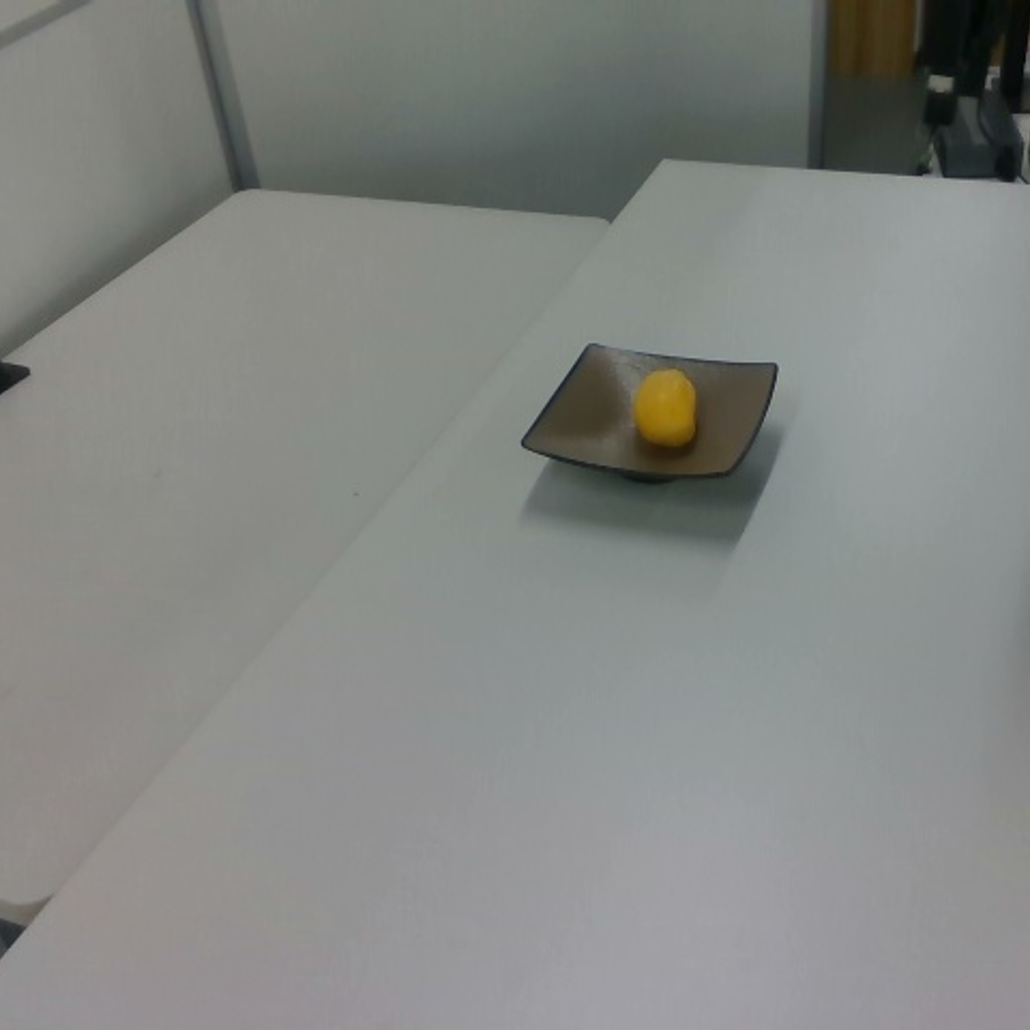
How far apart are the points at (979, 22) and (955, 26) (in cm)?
3.8
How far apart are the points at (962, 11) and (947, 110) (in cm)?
7.6
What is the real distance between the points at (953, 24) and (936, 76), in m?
0.043
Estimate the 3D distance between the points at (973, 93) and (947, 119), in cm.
9.3
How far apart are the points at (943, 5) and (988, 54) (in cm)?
12.5
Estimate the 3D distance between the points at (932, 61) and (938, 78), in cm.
2.3
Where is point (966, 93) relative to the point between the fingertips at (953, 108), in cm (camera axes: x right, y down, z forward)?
1.9, -2.2, 3.2
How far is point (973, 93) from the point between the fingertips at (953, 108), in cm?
4.4
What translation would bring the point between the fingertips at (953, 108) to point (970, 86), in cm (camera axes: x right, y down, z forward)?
2.2, -2.6, 2.8
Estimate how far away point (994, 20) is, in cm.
99.5
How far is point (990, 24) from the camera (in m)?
1.001
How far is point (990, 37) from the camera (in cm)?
101.5
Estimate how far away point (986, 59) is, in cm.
102.8
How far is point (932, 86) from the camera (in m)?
0.960
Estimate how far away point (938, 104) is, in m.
0.963
